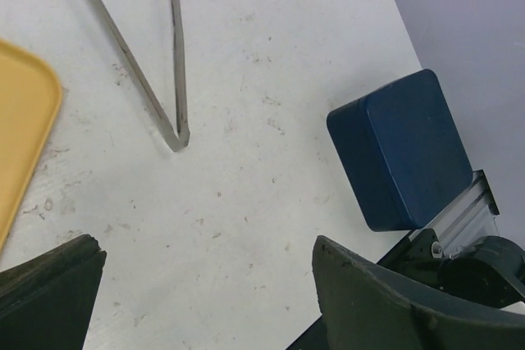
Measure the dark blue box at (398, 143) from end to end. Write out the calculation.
True size ≈ 18.2 cm
Opposite edges: (377, 90), (430, 219)
Size in the image = √((430 − 377)² + (219 − 90)²) = 139 px
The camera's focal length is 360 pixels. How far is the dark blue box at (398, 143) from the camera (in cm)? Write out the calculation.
Distance = focal length × true size / size in the image = 360 × 18.2 / 139 = 47.1 cm
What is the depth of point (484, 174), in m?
0.678
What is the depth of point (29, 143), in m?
0.303
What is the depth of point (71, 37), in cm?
33.4
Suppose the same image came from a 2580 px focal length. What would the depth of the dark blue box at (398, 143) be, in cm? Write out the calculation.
Distance = focal length × true size / size in the image = 2580 × 18.2 / 139 = 337.8 cm
